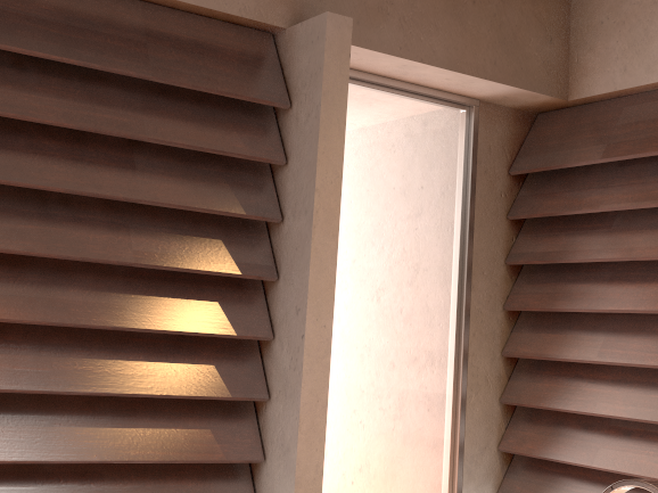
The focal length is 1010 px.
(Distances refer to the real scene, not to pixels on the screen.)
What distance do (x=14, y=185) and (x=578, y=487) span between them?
2370 mm

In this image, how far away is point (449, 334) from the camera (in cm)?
411

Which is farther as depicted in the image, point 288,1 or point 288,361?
point 288,1

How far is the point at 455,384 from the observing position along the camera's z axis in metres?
4.11

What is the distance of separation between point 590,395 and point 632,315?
34 cm

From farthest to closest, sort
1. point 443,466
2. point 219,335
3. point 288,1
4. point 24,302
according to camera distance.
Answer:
point 443,466, point 288,1, point 219,335, point 24,302

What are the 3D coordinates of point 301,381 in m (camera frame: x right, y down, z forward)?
(-0.09, 0.41, 3.09)

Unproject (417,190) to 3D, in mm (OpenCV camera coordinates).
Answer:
(352, -224, 4049)

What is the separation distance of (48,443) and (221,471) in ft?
1.96

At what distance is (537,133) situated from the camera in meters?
4.30

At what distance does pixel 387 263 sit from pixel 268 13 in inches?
44.3

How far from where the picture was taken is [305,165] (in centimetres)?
320

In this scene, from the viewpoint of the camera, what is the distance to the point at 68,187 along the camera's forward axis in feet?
9.42

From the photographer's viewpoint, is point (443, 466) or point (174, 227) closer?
point (174, 227)

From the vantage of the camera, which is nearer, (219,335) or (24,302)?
(24,302)

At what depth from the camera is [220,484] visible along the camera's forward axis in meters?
3.18

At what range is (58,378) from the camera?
2855mm

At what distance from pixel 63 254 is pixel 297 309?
29.1 inches

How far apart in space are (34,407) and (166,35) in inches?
47.4

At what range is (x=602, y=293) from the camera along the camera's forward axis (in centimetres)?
385

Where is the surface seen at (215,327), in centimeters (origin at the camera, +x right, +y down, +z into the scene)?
(-35, 25, 313)

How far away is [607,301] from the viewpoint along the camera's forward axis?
3801 mm

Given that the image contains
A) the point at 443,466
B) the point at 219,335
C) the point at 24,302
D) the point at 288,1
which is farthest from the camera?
the point at 443,466
